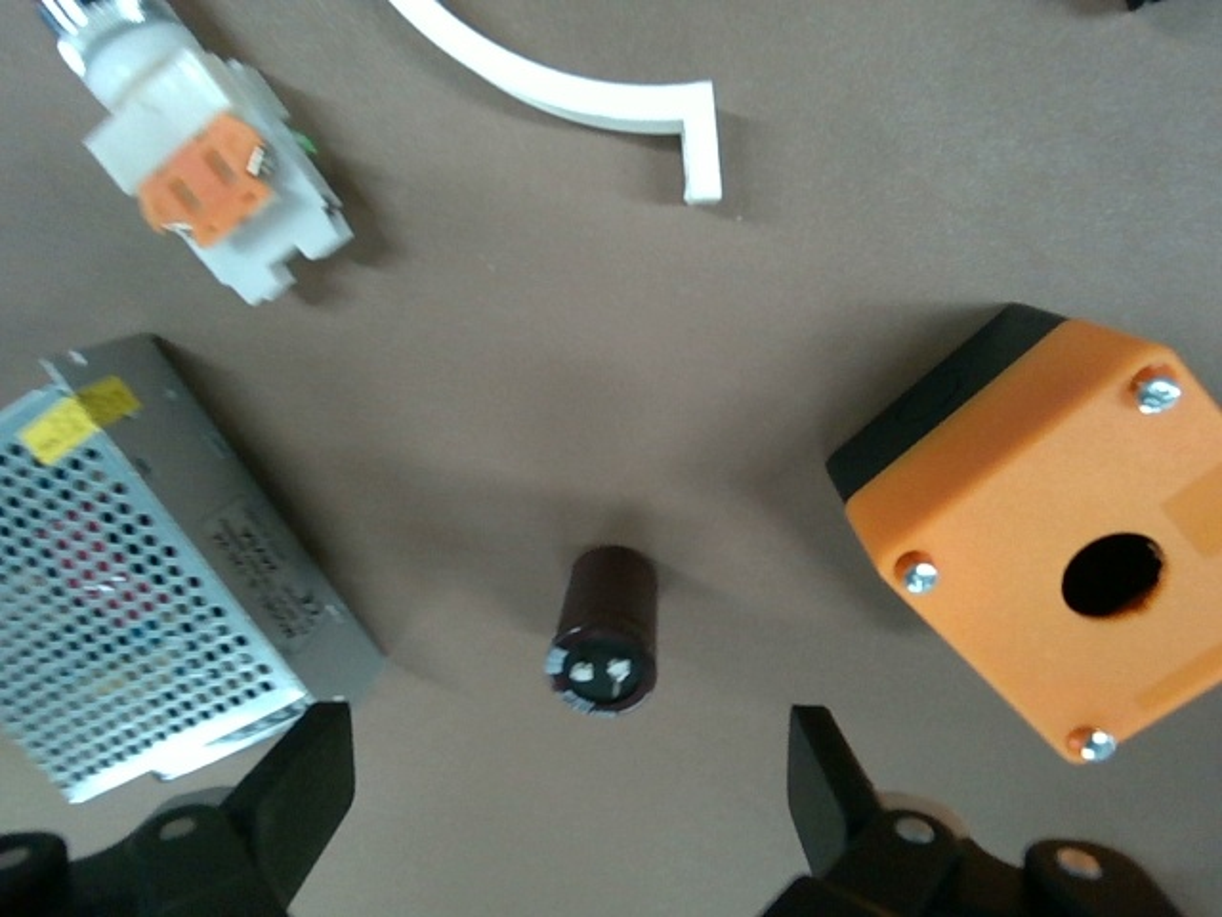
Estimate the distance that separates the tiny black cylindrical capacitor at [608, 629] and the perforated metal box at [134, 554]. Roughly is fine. 0.13 m
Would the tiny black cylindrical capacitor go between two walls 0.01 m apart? no
